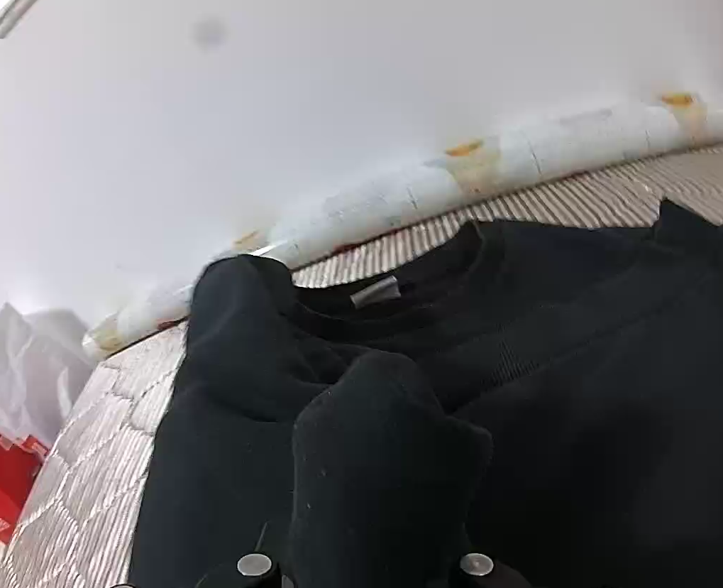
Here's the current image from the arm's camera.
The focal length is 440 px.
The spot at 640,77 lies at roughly 0.357 metres from the camera.
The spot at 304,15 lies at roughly 0.359 metres from the camera.
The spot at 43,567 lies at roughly 0.217 metres from the camera.
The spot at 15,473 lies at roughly 0.511 metres from the camera.
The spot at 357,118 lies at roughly 0.411 metres from the camera.
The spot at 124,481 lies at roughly 0.265 metres from the camera.
